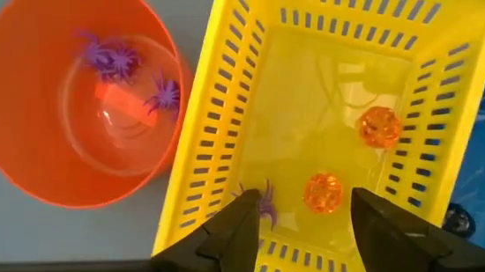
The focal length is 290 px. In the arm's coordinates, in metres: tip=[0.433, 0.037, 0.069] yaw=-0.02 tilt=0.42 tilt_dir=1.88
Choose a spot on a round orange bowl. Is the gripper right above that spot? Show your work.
Round orange bowl: pixel (48, 132)
Spot straight below the gripper: (307, 195)
Error right in the image: about -0.164 m
Error up in the image: about 0.037 m
Image right, in the arm's axes = (cos(yaw), sin(yaw)) = (cos(-0.02), sin(-0.02)) = (1.000, -0.020)
Image up, in the arm's axes = (-sin(yaw), cos(yaw)) = (0.020, 1.000)
Move = error right * image right + error up * image up = -0.164 * (1.000, -0.020) + 0.037 * (0.020, 1.000) = (-0.163, 0.040) m
Goal = tip + move = (0.433, 0.037) + (-0.163, 0.040) = (0.270, 0.077) m
Length of the move = sqrt((-0.163)^2 + 0.040^2) = 0.168 m
Lined up (within 0.02 m)? 0.168 >= 0.02, so no
